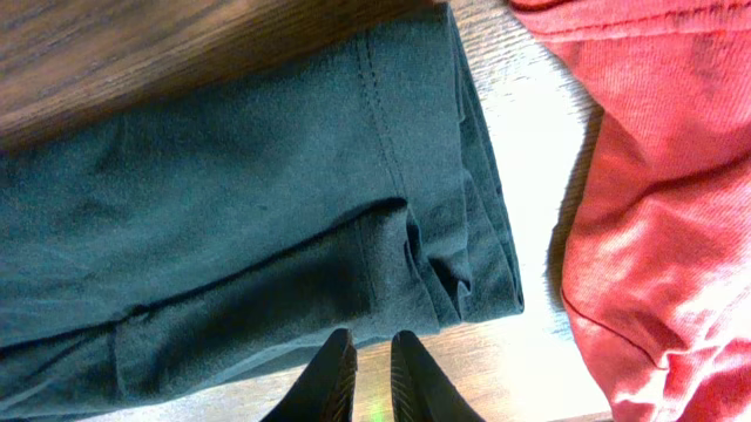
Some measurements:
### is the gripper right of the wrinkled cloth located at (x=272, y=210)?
yes

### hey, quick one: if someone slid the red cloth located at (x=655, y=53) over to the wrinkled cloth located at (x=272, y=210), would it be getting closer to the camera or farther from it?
farther

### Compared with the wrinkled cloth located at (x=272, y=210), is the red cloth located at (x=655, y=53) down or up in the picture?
up

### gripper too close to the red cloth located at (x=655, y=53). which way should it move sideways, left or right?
left

